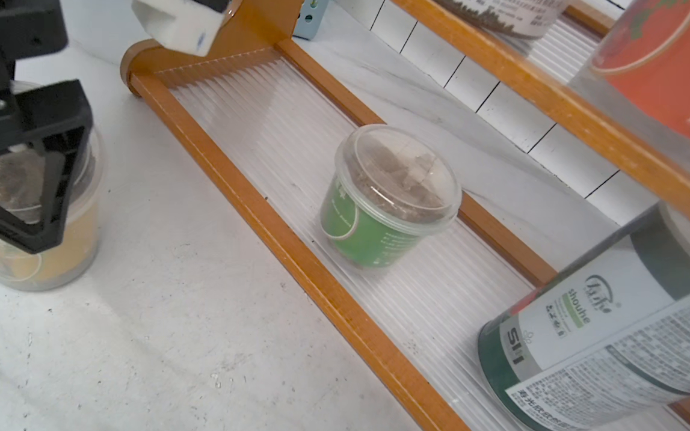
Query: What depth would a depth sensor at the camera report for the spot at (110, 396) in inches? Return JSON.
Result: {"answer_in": 7.0}
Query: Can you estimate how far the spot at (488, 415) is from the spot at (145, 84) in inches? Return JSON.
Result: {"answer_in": 13.1}
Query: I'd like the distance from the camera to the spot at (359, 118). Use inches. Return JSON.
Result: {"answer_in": 16.1}
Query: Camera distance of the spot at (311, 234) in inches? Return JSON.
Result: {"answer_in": 11.8}
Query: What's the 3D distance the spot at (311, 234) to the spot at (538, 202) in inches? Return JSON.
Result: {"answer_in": 11.1}
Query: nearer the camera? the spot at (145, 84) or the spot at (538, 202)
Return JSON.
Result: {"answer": "spot at (145, 84)"}
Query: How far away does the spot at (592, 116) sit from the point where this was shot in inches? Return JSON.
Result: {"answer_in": 7.3}
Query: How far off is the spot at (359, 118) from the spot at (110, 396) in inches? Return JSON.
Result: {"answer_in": 12.3}
